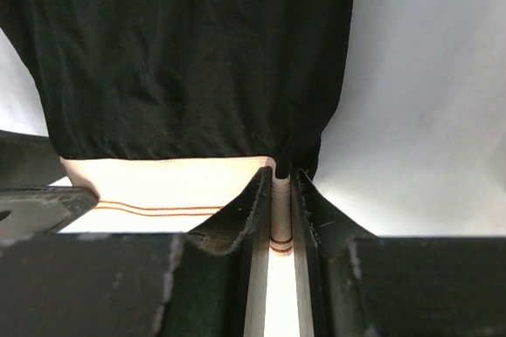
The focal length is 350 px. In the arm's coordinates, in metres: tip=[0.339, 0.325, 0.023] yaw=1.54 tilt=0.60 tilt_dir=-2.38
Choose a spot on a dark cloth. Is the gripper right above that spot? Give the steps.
Dark cloth: at (169, 39)
Spot straight below the gripper: (280, 171)
Gap right in the image ≈ -0.053 m
Gap up in the image ≈ 0.051 m
Image right, in the arm's axes = (cos(yaw), sin(yaw)) = (cos(1.54), sin(1.54)) = (0.031, 1.000)
Image up, in the arm's axes = (-sin(yaw), cos(yaw)) = (-1.000, 0.031)
Move = gap right * image right + gap up * image up = -0.053 * (0.031, 1.000) + 0.051 * (-1.000, 0.031) = (-0.053, -0.051) m
Target = tip + move = (0.339, 0.325) + (-0.053, -0.051) = (0.286, 0.274) m
Length of the move = sqrt((-0.053)^2 + (-0.051)^2) = 0.074 m
Lined up (within 0.02 m)? 0.074 >= 0.02, so no
